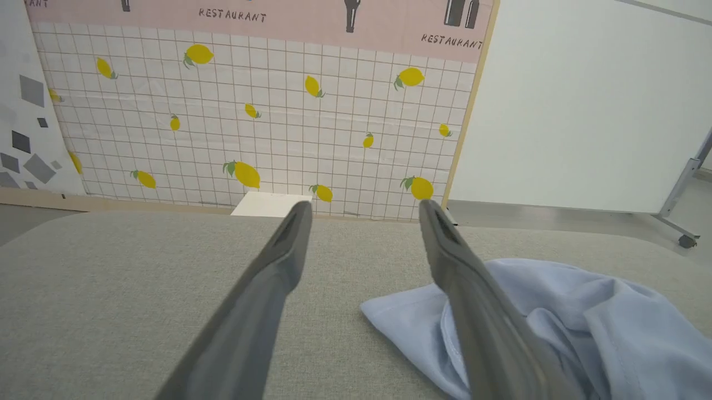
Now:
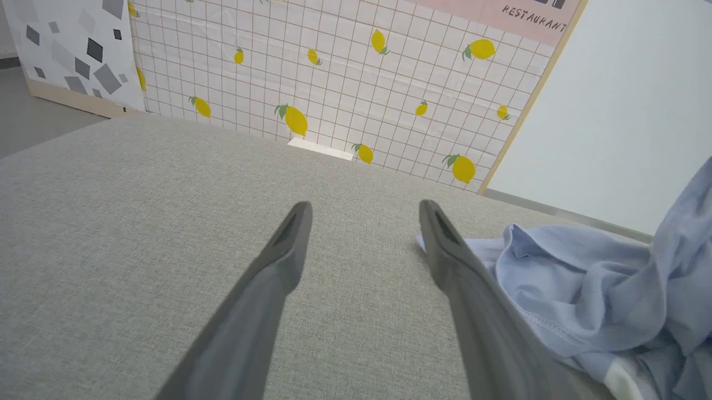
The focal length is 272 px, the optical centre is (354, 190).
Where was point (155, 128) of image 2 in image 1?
[77, 234]
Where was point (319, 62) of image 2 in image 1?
[258, 115]
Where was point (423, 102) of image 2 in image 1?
[368, 134]
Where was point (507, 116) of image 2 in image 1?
[449, 133]
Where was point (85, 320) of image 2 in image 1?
out of view
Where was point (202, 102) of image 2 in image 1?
[145, 174]
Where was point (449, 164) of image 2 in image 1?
[407, 187]
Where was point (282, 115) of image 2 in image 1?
[232, 172]
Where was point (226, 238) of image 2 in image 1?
[154, 365]
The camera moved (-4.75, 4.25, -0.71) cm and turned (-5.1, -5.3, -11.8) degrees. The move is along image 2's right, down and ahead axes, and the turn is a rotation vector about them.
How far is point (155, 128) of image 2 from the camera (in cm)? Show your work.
Match in image 1: (77, 234)
Lens distortion: too large to triangulate
Estimated depth ≈ 37.9 cm
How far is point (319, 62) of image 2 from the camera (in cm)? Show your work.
Match in image 1: (258, 115)
Lens distortion: small
Without the rotation = (258, 115) rotated by (5.1, 5.3, 11.8) degrees = (303, 75)
Shift in x = 303 - 319 = -16 px
Pixels from centre = 303 - 354 = -51 px
Depth = (focal length * move right - pixels from centre * move ahead) / shift = (272 * (-4.75) - (-51) * (-0.71)) / (-16) = (-1292 - 36.21) / (-16) = -1328.21 / (-16) = 83.0 cm
